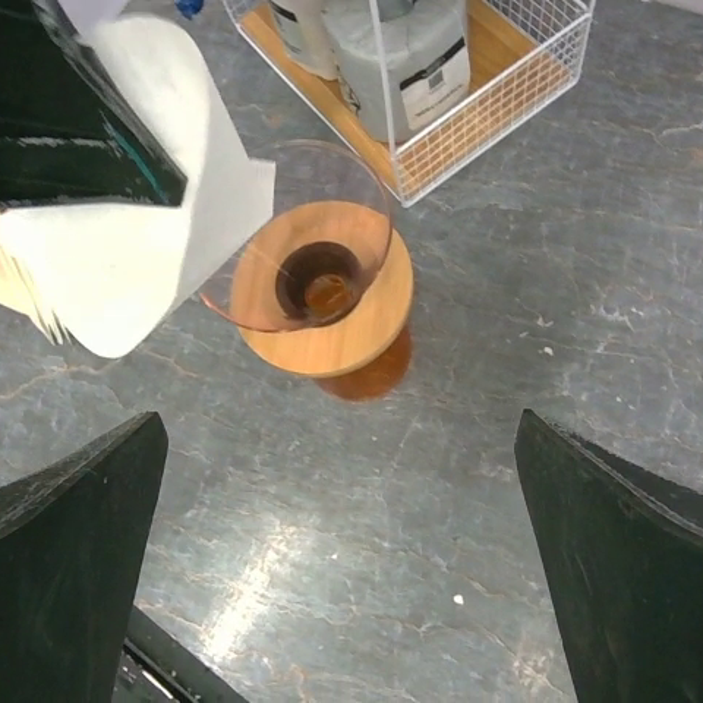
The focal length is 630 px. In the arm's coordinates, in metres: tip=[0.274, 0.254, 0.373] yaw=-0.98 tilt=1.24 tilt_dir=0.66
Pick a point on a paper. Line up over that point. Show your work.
Paper: pixel (119, 259)
Where the gripper would land: (442, 532)
Offset right in the image ~ -0.093 m
Offset up in the image ~ 0.078 m
Image right, in the arm's axes = (cos(yaw), sin(yaw)) = (cos(-0.98), sin(-0.98)) = (0.557, -0.830)
Image up, in the arm's axes = (-sin(yaw), cos(yaw)) = (0.830, 0.557)
Move = offset right * image right + offset up * image up = -0.093 * (0.557, -0.830) + 0.078 * (0.830, 0.557) = (0.013, 0.121) m
New position = tip + move = (0.274, 0.254) + (0.013, 0.121) = (0.287, 0.375) m
Distance to move = sqrt(0.013**2 + 0.121**2) = 0.122 m
Lined up before moving (within 0.02 m)? 0.122 >= 0.02, so no
